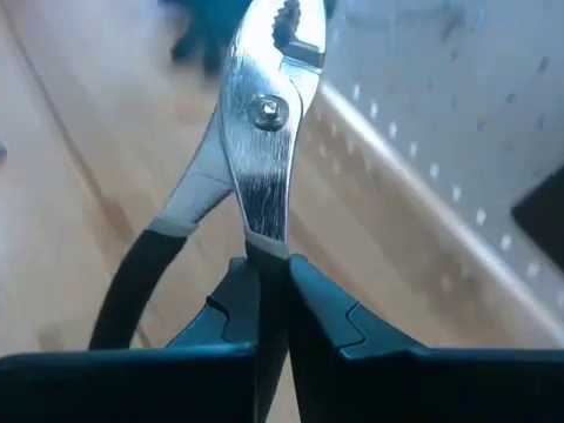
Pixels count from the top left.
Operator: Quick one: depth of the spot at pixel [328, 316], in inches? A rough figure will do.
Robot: About 3in.
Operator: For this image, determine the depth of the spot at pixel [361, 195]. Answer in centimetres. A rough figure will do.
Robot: Roughly 32cm.
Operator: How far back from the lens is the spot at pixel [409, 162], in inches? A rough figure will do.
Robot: It's roughly 13in from the lens.
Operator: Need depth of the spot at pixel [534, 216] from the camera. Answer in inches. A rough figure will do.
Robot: Depth: 7in.
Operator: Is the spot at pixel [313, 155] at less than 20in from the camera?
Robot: yep
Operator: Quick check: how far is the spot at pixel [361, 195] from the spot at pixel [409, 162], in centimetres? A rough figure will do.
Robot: Around 6cm, point to point.
